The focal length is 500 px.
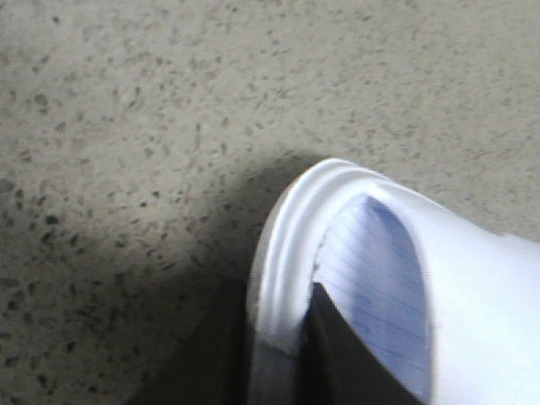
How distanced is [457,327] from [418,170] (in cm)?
9.5

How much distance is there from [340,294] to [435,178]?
10.3 centimetres

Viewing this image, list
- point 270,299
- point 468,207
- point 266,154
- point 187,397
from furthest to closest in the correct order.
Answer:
point 468,207 → point 266,154 → point 270,299 → point 187,397

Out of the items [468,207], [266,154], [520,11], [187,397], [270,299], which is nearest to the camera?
[187,397]

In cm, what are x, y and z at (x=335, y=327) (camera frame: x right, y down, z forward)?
(1.2, 2.3, 9.3)

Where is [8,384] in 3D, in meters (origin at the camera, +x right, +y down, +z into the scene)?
(-0.054, 0.038, 0.107)

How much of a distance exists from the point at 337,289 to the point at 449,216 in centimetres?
4.1

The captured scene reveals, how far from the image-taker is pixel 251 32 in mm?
152

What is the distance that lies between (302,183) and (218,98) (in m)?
0.042

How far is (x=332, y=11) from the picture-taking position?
0.176 meters

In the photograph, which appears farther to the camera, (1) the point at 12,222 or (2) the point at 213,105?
(2) the point at 213,105

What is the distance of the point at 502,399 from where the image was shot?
12.7 cm

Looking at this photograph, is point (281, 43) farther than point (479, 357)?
Yes

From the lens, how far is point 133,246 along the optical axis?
0.126 m

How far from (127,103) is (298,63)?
6.4cm

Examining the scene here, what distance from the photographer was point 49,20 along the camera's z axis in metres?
0.114

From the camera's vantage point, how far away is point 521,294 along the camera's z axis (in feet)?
0.468

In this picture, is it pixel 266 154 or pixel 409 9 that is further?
pixel 409 9

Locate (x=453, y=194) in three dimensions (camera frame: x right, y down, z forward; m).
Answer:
(0.082, -0.004, 0.224)

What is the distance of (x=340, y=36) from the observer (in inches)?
7.04

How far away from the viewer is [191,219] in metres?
0.137

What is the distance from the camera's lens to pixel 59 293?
0.114 m

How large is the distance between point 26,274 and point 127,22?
0.214 ft
